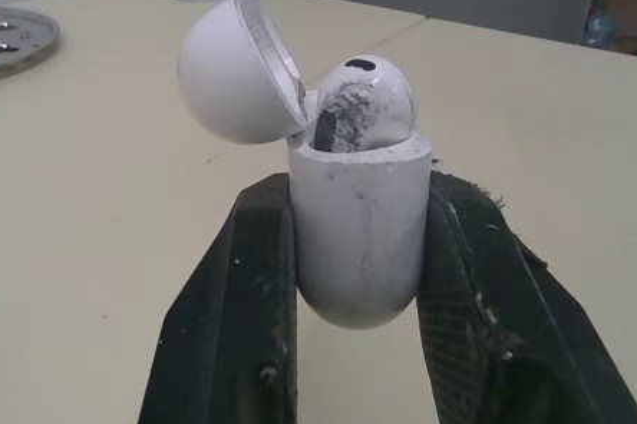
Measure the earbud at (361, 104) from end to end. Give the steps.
True span ≈ 1.3 cm
Endpoints: (317, 104), (413, 104)
Span in the image = 413 - 317 = 96 px
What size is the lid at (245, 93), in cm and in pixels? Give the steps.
True span ≈ 2.0 cm
Endpoints: (206, 14), (269, 141)
Span in the image = sqrt((269 - 206)^2 + (141 - 14)^2) = 142 px
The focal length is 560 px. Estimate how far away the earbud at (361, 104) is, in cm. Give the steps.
Distance = focal length * true span / span in the image = 560 * 1.3 / 96 = 7.6 cm
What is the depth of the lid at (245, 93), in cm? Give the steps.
Distance = focal length * true span / span in the image = 560 * 2.0 / 142 = 7.9 cm
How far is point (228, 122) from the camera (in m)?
0.079
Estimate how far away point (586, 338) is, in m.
0.062
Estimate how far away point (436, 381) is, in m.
0.075
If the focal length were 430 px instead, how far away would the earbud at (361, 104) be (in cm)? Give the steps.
Distance = focal length * true span / span in the image = 430 * 1.3 / 96 = 5.8 cm
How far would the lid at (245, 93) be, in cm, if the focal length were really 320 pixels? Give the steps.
Distance = focal length * true span / span in the image = 320 * 2.0 / 142 = 4.5 cm
